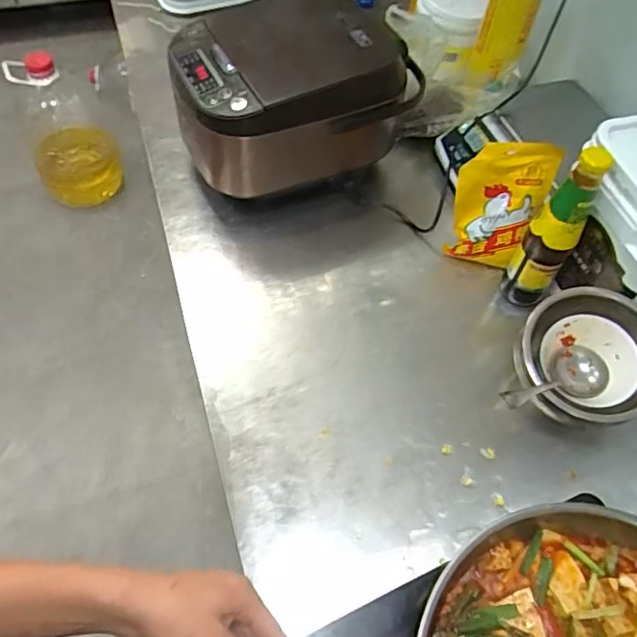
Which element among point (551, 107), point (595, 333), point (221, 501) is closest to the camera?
point (595, 333)

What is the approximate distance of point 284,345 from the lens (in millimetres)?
815

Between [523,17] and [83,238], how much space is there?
147.8 centimetres

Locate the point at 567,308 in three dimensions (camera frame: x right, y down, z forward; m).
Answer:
(0.318, -0.013, 0.728)

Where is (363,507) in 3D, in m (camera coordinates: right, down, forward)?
(0.055, 0.231, 0.700)

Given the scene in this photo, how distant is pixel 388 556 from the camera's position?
2.201ft

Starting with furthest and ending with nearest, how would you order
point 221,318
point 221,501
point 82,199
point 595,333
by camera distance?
1. point 82,199
2. point 221,501
3. point 221,318
4. point 595,333

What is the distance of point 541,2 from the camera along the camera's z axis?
2.981ft

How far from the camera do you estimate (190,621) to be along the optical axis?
40.9 cm

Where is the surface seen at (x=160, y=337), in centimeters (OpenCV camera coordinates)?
(-44.2, 5.3, 160.0)

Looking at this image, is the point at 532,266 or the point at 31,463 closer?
the point at 532,266

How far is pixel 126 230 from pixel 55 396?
58.6 centimetres

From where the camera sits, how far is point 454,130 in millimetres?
999

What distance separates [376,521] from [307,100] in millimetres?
562

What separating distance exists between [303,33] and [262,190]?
0.260 m

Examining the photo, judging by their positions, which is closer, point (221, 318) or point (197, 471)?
point (221, 318)

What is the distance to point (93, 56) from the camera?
7.641ft

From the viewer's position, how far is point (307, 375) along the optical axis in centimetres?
78.6

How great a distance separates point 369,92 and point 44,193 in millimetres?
1446

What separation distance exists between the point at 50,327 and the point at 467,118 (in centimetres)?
127.3

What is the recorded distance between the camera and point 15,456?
1.479 metres

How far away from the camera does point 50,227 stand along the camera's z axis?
191.1 cm

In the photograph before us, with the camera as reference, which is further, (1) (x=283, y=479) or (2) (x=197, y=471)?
(2) (x=197, y=471)
